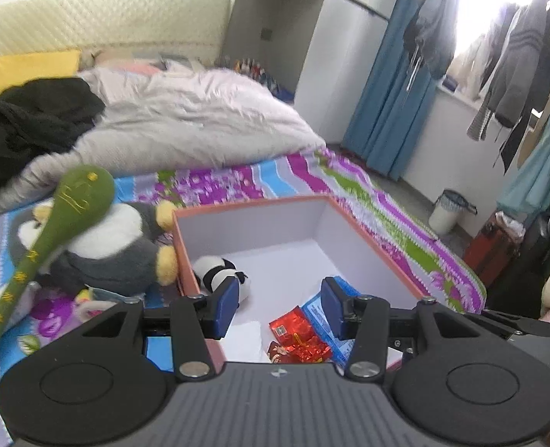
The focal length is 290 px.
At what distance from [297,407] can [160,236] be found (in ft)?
1.475

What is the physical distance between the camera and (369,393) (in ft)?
0.169

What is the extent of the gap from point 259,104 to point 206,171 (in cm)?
55.1

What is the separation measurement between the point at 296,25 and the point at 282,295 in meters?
1.916

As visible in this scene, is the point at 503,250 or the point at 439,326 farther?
the point at 503,250

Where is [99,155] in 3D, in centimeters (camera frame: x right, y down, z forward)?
(-39.2, -14.9, 54.5)

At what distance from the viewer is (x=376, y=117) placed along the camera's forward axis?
7.349 ft

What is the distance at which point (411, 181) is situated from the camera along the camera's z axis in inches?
89.81

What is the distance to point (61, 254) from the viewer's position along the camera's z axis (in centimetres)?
34.5

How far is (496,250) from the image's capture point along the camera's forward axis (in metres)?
1.288

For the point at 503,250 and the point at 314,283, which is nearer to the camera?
the point at 314,283

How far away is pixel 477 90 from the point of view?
1.129 metres

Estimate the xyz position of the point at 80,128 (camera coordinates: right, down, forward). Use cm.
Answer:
(-49.8, -23.9, 58.7)

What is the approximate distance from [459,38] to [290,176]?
1295 mm

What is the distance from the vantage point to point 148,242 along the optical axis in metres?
0.405

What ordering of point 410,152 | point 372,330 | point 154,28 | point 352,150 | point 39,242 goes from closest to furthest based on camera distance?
point 372,330 < point 39,242 < point 154,28 < point 410,152 < point 352,150

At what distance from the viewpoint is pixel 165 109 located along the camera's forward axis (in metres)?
0.838

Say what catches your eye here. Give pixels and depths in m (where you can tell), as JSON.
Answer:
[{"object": "long green plush", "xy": [80, 205], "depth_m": 0.354}, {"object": "orange-rimmed white box", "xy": [254, 225], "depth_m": 0.528}, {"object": "white duvet", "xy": [188, 124], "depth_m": 0.752}, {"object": "grey penguin plush", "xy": [107, 252], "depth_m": 0.363}, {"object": "red foil packet", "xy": [300, 337], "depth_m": 0.418}, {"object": "small panda plush", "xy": [219, 275]}]
